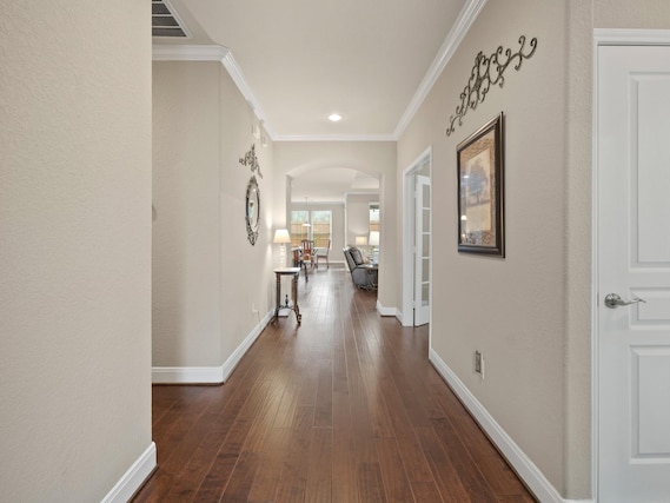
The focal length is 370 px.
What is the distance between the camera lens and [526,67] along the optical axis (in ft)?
5.78

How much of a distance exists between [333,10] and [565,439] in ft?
9.06

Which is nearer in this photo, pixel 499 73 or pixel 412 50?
pixel 499 73

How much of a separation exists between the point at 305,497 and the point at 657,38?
2504 millimetres

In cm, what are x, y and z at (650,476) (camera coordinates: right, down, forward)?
(133, 95, 153)

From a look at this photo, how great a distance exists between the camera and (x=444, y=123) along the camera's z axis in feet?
10.1

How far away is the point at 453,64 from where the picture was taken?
2.81 metres

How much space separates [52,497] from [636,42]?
2.76 metres

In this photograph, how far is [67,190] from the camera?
4.20ft

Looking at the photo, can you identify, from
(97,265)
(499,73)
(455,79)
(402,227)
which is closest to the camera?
(97,265)

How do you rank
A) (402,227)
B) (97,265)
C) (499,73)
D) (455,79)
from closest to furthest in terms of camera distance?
(97,265) < (499,73) < (455,79) < (402,227)

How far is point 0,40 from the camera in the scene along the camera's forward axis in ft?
3.37

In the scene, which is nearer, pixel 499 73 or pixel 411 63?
pixel 499 73

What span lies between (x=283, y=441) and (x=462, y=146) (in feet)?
7.45

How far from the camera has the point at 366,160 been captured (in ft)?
18.0

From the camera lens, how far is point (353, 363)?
349cm

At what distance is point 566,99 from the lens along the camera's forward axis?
148 cm

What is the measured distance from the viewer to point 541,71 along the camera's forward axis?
64.7 inches

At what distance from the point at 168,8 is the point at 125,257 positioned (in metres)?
1.83

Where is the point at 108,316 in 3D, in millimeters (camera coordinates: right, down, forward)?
(-937, 269, 1527)

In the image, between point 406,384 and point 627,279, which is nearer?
point 627,279

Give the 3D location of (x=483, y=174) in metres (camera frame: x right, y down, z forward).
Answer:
(0.92, -0.48, 2.26)

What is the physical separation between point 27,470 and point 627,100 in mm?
2528
